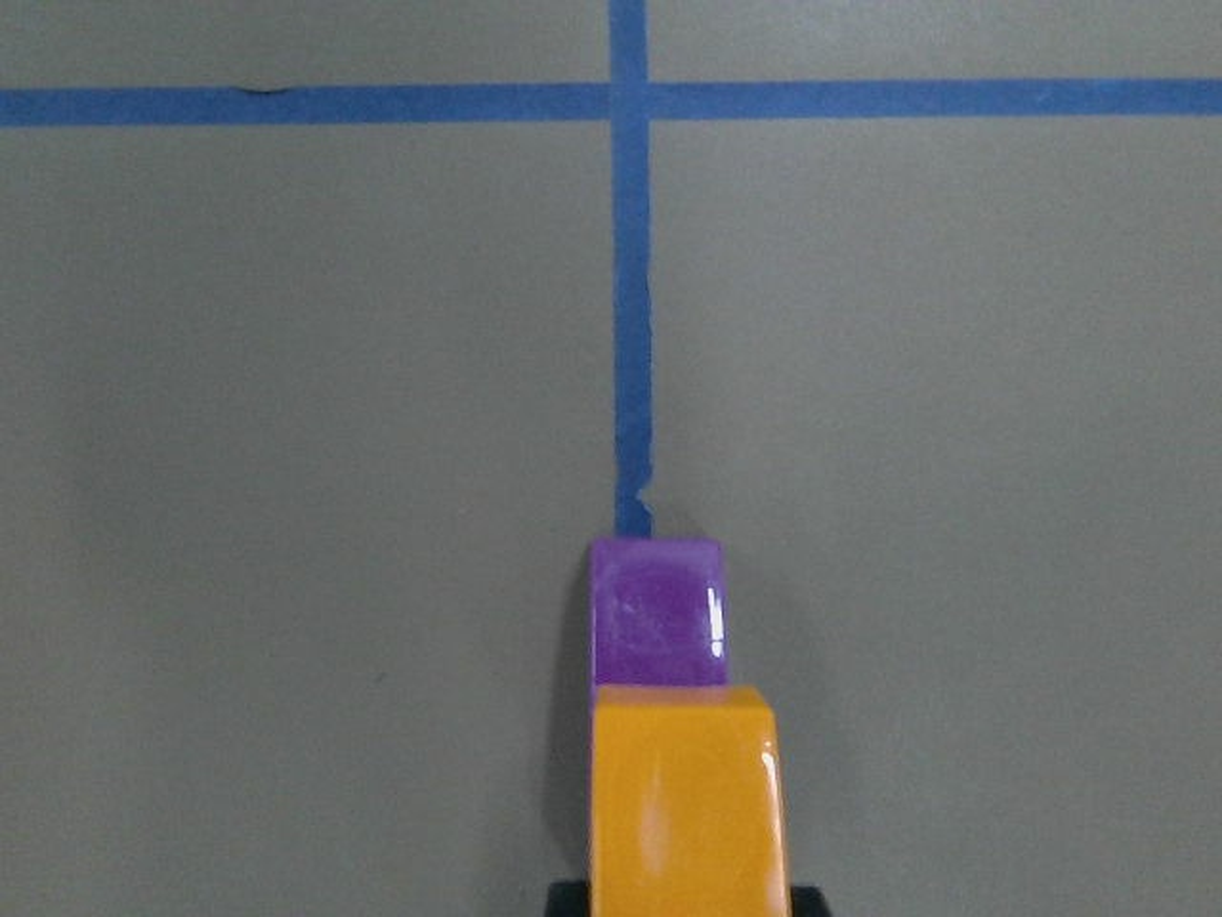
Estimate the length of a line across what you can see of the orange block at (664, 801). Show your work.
Actual size: about 3.7 cm
Opposite edges: (592, 801), (781, 801)
Apparent size = 781 - 592 = 189 px
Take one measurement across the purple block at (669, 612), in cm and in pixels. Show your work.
Actual size: about 3.0 cm
Opposite edges: (592, 612), (722, 612)
Apparent size = 722 - 592 = 130 px
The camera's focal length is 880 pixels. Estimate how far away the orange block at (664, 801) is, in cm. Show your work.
Distance from the camera = focal length * actual size / apparent size = 880 * 3.7 / 189 = 17.2 cm
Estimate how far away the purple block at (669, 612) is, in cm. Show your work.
Distance from the camera = focal length * actual size / apparent size = 880 * 3.0 / 130 = 20.3 cm
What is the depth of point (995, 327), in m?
0.231
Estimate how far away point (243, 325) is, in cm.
22.9
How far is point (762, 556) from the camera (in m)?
0.228
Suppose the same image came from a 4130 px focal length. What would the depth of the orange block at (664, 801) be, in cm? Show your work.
Distance from the camera = focal length * actual size / apparent size = 4130 * 3.7 / 189 = 80.9 cm
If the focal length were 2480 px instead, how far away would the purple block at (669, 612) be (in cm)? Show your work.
Distance from the camera = focal length * actual size / apparent size = 2480 * 3.0 / 130 = 57.2 cm
